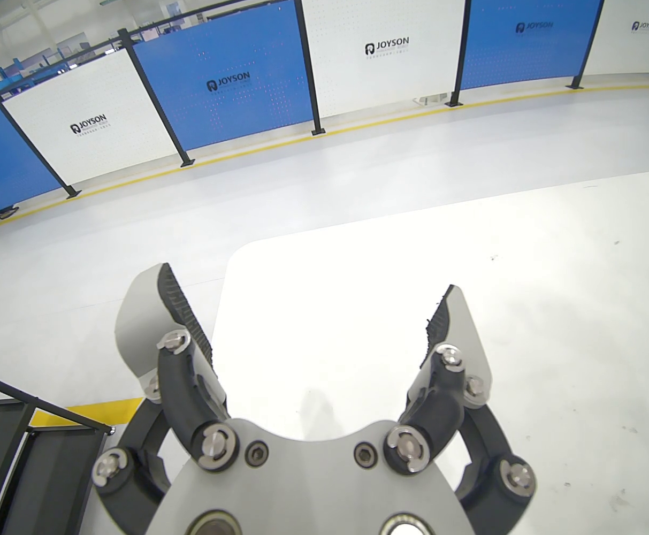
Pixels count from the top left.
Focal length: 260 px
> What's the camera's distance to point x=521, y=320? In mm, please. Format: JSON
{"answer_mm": 285}
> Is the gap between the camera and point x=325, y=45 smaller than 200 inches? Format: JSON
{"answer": true}
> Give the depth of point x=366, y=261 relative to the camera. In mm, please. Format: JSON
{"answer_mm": 377}
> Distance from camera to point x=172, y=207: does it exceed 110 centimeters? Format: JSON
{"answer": true}
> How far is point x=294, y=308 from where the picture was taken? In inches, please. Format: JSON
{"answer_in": 13}
